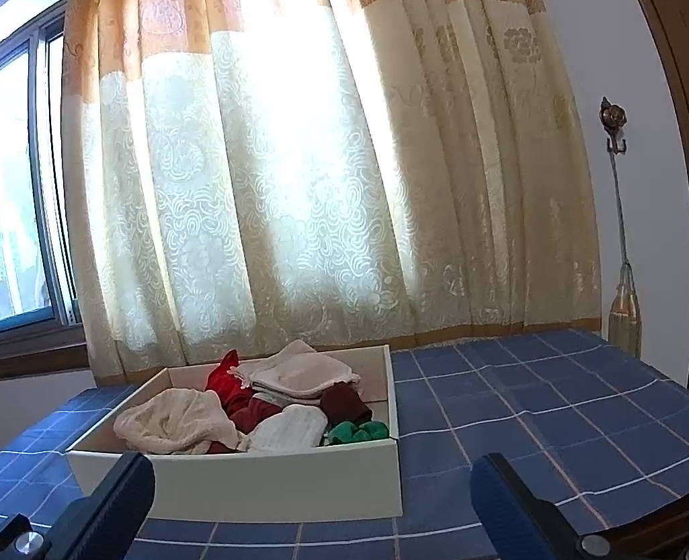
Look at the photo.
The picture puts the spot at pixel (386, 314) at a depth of 804mm.
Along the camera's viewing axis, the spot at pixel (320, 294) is 813mm out.
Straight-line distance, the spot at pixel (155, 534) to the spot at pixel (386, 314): 580mm.
